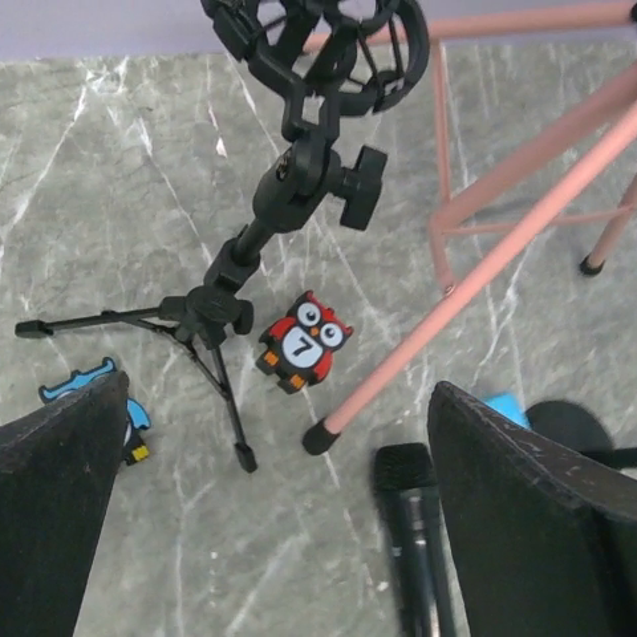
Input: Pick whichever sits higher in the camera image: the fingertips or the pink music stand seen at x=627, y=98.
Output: the pink music stand seen at x=627, y=98
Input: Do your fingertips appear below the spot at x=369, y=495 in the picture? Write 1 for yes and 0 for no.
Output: 0
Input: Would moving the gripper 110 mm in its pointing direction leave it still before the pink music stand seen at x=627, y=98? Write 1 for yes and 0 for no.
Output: 1
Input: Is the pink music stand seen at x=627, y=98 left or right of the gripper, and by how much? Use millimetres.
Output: right: 183
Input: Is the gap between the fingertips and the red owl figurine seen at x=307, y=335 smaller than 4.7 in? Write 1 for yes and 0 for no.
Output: 0
